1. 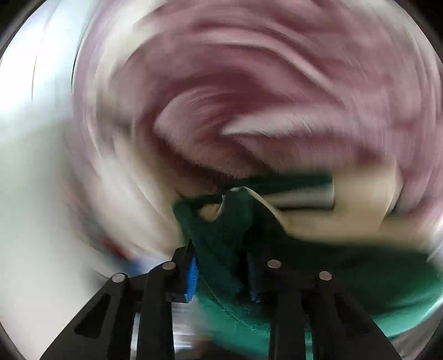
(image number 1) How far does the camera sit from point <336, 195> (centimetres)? 13.3 cm
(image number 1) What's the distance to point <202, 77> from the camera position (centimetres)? 14.8 cm
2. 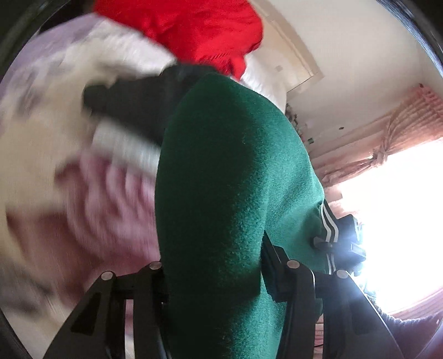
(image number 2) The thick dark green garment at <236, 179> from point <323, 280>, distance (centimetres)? 6.8 cm
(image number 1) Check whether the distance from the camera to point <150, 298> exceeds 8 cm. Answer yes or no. no
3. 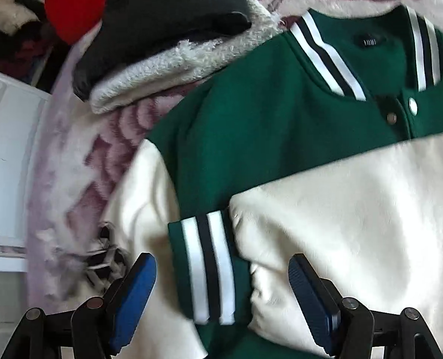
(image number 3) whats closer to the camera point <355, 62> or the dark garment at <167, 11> point <355, 62>
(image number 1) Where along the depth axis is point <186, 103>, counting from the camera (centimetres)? 16.6 cm
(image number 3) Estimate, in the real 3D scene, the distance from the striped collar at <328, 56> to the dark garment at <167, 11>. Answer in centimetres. 26.0 cm
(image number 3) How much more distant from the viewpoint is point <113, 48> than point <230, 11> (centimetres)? 5.9 cm
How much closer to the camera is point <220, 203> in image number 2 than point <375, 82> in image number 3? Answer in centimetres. 13.9 cm
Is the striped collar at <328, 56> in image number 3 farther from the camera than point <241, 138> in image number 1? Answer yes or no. yes
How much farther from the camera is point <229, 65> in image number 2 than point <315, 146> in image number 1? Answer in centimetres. 50.6 cm
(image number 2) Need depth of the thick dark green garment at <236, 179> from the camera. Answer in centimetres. 7.9 cm
